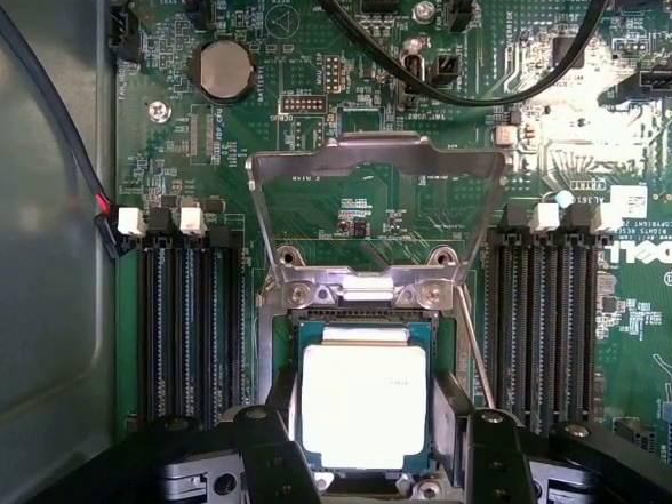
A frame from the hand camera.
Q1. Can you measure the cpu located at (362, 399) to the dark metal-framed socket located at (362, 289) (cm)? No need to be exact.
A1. approximately 4 centimetres

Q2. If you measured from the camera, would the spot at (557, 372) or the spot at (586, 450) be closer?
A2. the spot at (586, 450)

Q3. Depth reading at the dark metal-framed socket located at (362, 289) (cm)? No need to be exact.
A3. approximately 16 centimetres

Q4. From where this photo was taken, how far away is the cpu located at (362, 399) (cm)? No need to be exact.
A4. approximately 14 centimetres

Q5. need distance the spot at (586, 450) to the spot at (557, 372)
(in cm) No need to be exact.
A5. approximately 7 centimetres

